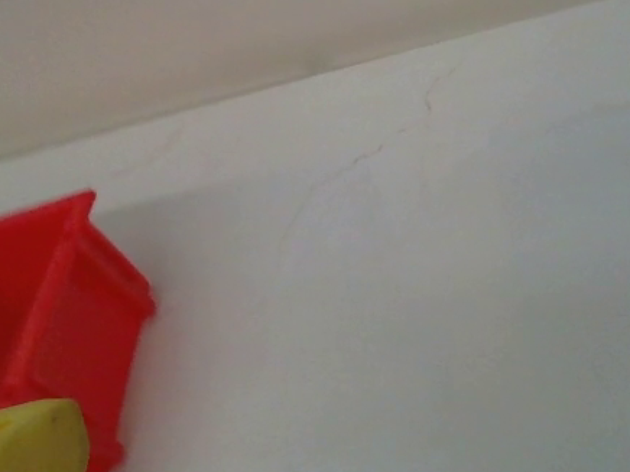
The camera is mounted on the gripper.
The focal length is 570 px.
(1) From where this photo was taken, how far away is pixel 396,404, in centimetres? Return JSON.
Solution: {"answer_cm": 26.1}
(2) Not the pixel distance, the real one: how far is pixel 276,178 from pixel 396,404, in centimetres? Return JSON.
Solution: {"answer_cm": 19.3}
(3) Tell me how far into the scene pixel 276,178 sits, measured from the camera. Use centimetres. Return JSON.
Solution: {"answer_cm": 39.9}
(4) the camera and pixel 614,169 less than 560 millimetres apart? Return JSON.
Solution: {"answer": true}
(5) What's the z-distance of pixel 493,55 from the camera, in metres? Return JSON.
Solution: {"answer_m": 0.404}
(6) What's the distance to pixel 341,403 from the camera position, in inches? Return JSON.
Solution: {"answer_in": 10.7}
